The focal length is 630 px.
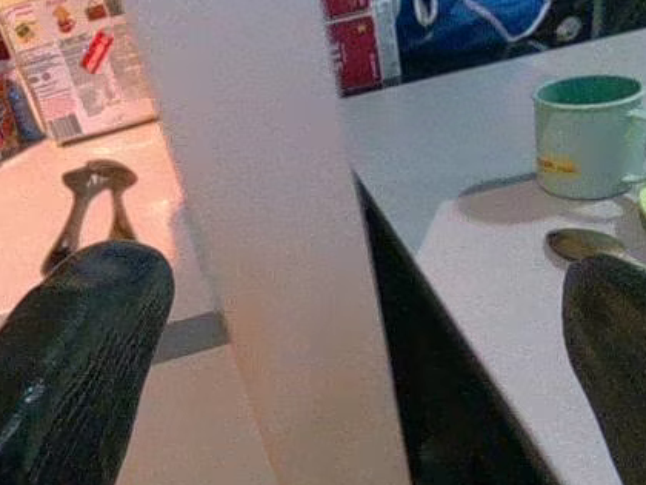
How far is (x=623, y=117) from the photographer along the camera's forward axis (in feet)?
1.495

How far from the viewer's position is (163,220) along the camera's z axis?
421 mm

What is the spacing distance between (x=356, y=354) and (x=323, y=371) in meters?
0.024

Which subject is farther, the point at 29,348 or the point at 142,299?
the point at 142,299

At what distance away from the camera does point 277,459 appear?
17.25 inches

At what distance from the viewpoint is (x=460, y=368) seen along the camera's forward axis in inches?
15.88

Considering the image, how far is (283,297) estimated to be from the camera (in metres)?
0.367

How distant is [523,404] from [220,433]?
0.205m

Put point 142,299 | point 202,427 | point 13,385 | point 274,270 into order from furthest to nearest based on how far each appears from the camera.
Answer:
point 202,427 > point 274,270 > point 142,299 > point 13,385

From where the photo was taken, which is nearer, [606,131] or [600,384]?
[600,384]

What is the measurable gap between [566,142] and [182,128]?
11.99 inches

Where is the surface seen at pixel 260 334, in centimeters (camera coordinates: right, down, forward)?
(-3.8, 5.5, 37.9)

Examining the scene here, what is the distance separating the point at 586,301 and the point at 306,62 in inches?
9.03

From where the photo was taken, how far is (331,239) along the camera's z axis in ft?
1.142

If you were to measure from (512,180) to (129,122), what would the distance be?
0.395 metres

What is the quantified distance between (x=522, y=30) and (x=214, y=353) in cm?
78.5

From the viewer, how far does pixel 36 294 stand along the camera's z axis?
0.258 feet

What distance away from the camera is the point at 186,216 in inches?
13.31

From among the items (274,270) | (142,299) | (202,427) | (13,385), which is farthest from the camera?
(202,427)

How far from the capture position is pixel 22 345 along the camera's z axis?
6.8 cm

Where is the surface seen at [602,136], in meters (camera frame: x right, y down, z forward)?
(0.208, -0.079, 0.462)

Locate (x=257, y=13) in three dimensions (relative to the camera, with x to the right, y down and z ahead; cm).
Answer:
(-3.0, -10.6, 28.4)
